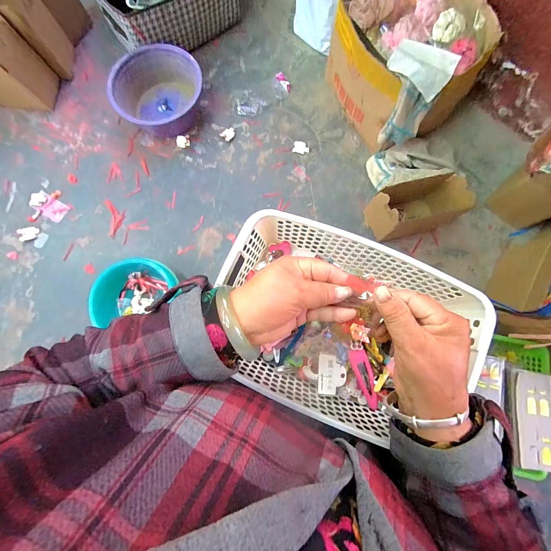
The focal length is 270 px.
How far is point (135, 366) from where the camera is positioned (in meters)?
0.233

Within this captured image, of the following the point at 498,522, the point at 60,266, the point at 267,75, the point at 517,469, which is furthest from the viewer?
the point at 267,75

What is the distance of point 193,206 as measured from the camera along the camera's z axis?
86.2 cm

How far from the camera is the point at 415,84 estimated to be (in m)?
0.639

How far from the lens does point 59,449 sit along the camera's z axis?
149 mm

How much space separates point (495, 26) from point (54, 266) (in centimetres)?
139.6

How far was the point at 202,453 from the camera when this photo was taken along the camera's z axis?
0.182 m

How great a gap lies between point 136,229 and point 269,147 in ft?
1.690

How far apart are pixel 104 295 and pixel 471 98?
4.290 ft

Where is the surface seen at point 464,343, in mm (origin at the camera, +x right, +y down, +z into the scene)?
(151, 54, 214)

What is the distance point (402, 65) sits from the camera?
0.627 metres

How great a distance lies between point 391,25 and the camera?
0.739m

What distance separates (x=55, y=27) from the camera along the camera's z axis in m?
0.886

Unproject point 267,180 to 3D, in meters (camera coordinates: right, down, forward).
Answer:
(-0.028, -0.314, 0.889)

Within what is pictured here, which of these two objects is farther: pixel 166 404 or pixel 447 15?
pixel 447 15

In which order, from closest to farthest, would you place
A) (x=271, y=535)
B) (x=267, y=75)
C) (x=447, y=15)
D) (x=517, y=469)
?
(x=271, y=535) → (x=517, y=469) → (x=447, y=15) → (x=267, y=75)

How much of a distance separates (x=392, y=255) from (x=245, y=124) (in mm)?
823

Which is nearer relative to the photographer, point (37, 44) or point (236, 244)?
point (236, 244)

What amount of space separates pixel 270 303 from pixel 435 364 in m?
0.137

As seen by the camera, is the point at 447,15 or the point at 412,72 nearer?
the point at 412,72

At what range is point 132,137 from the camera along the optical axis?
0.913 metres

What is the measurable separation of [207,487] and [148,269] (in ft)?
2.331

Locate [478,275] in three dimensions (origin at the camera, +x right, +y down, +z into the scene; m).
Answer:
(0.623, -0.001, 0.821)
